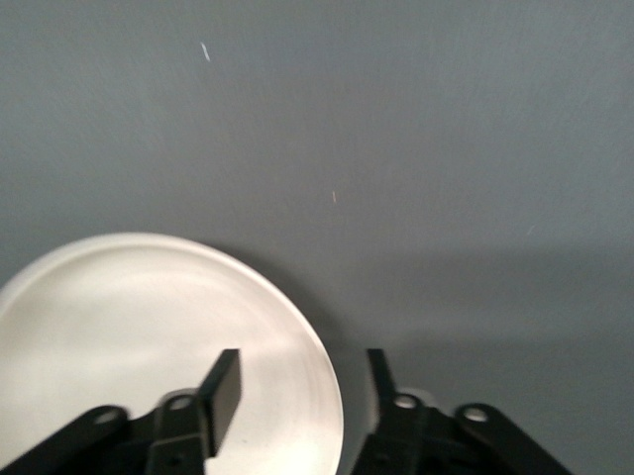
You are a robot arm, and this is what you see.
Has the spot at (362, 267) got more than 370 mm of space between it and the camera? no
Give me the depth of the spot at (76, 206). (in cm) Maybe 20.9 cm.
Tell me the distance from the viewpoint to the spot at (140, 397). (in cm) Roughly 22.0 cm from the viewpoint.
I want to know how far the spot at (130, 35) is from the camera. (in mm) 196 mm.
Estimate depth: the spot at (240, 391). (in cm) It's roughly 16.0 cm from the lens.
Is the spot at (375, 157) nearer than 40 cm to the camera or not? yes
